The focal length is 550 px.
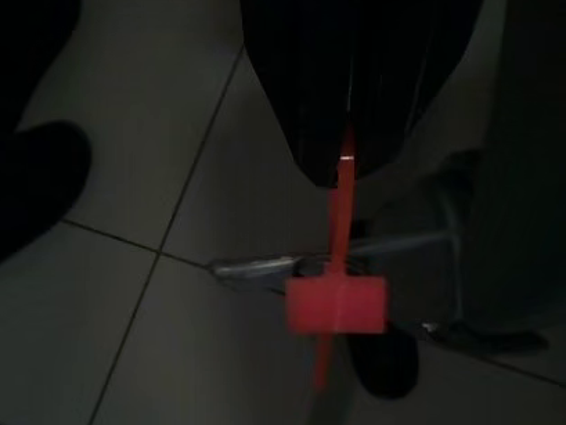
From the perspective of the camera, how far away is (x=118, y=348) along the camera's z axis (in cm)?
64.9

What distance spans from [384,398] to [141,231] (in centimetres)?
35.3

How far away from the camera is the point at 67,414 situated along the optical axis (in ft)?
2.07

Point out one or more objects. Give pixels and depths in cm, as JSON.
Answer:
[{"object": "red tag", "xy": [336, 302], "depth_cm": 12.6}]

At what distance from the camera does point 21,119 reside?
746 mm

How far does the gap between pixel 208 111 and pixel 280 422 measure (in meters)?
0.40

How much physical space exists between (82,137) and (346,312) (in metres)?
0.67

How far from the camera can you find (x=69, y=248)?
68.6 centimetres

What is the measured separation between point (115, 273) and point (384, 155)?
630mm

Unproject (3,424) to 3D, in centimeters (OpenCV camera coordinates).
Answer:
(-32.5, 24.6, 62.9)

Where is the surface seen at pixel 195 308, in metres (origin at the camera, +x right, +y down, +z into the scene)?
(-0.104, 0.115, 0.657)

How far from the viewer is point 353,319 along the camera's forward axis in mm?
127

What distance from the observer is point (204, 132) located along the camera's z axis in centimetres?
72.1

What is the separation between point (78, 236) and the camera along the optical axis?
27.17 inches

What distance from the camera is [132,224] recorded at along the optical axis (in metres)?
0.69
